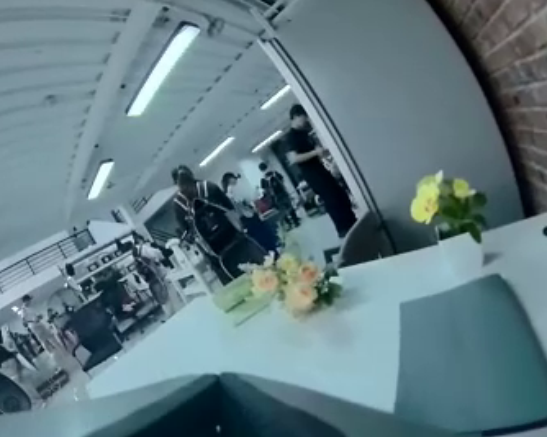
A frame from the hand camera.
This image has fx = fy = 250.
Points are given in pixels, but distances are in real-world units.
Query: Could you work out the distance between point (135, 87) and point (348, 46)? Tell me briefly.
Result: 269 cm
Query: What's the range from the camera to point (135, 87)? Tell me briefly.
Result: Approximately 249 cm.
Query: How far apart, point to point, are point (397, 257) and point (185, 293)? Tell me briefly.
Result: About 225 cm apart.
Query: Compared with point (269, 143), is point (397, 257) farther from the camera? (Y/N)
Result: N
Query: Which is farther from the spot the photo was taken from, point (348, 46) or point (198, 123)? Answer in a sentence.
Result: My answer is point (198, 123).
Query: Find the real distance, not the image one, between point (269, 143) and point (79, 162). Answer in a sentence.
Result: It's about 331 cm.
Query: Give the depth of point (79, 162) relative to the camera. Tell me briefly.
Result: 288 cm, roughly.
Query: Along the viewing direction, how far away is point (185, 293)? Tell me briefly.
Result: Approximately 233 cm.
